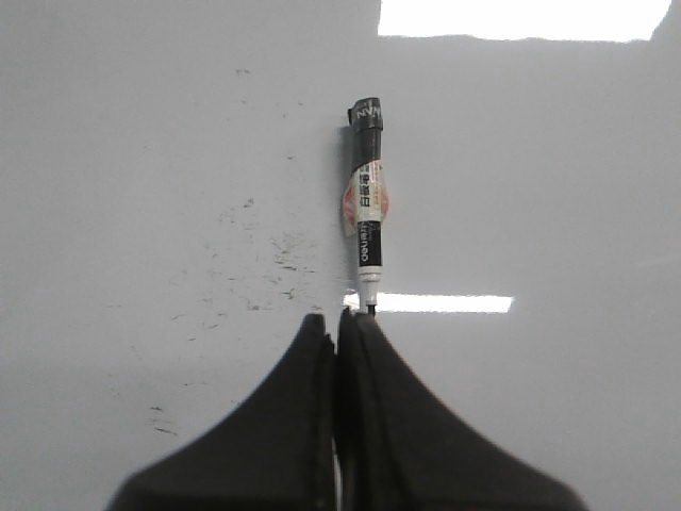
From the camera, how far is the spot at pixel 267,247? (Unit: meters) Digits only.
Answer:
0.337
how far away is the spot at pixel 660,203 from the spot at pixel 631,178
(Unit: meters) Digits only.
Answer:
0.025
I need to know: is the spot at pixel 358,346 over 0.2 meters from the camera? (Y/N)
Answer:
N
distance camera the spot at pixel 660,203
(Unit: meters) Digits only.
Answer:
0.356
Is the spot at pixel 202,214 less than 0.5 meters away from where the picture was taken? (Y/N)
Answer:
Y
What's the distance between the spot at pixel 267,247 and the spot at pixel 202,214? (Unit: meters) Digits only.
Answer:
0.047
